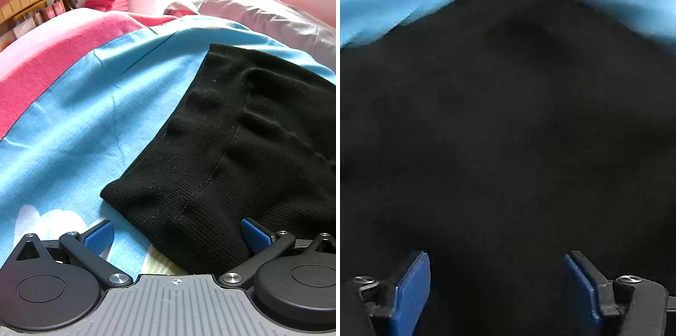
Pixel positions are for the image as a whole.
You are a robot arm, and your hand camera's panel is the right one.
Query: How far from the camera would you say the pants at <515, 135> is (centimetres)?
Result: 23.0 centimetres, roughly.
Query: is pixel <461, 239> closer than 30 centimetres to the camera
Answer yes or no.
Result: Yes.
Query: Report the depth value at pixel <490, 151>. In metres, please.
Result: Roughly 0.222 metres.
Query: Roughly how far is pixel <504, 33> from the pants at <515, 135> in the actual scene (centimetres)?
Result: 8.9 centimetres
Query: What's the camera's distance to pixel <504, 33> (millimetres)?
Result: I'd say 282 millimetres.
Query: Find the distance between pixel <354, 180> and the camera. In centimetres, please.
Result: That's 20.3 centimetres.
